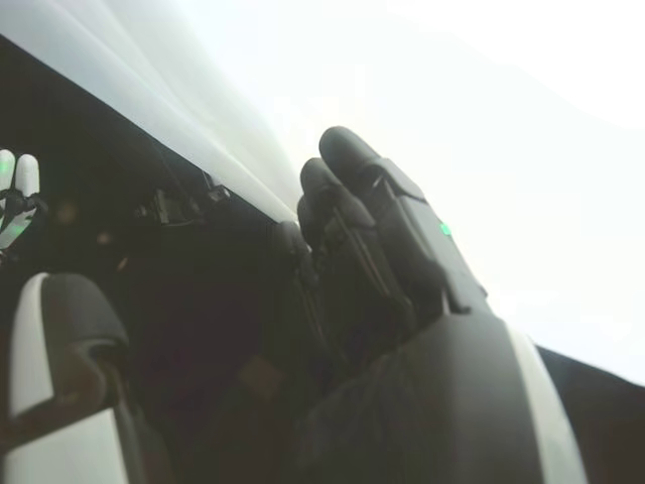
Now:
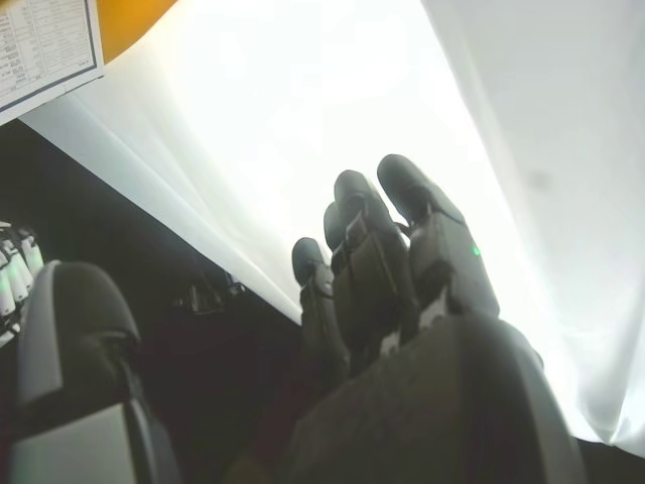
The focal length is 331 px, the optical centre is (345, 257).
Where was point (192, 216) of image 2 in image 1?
[144, 88]
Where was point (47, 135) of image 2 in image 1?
out of view
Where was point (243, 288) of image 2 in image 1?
[227, 193]
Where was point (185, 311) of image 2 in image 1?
[152, 222]
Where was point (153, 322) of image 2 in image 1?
[113, 235]
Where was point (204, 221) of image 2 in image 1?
[161, 96]
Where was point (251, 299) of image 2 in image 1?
[235, 206]
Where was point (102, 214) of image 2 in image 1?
[12, 84]
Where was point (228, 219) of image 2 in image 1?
[194, 93]
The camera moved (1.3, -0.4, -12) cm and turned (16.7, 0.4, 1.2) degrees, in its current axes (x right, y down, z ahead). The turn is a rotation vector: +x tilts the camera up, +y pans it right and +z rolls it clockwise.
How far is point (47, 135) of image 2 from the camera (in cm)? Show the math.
Match in image 1: out of view, so can't triangulate
Depth by eye ≈ 41.5 cm
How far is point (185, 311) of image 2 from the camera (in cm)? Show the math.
Match in image 1: (152, 222)
Lens distortion: small
With the camera's turn undone = (152, 222) rotated by (-16.7, -0.4, -1.2) degrees = (147, 324)
Disparity in x = 147 - 185 = -38 px
Pixels from centre = 147 - 345 = -198 px
Depth = (focal length * move right - pixels from centre * move ahead) / disparity = (331 * 1.3 - (-198) * (-12)) / (-38) = (430.3 - 2376) / (-38) = -1945.7 / (-38) = 51.2 cm
